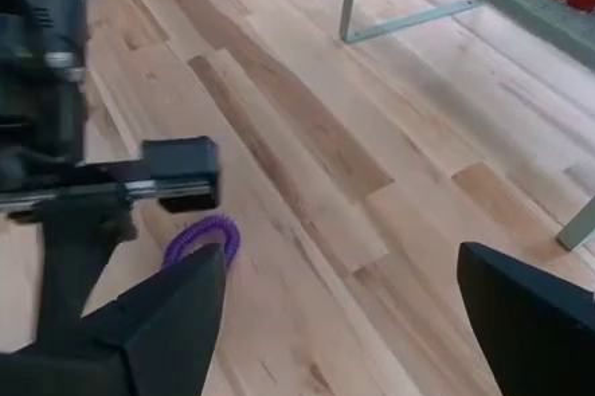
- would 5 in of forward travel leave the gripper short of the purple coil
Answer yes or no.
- yes
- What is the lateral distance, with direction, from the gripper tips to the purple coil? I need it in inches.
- 3.1 in left
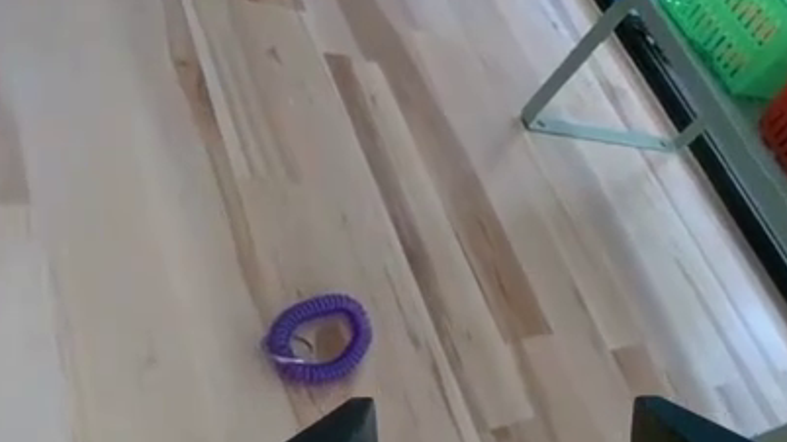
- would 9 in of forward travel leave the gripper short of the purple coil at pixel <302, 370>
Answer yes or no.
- no
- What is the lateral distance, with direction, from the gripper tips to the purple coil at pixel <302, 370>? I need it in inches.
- 3.3 in left
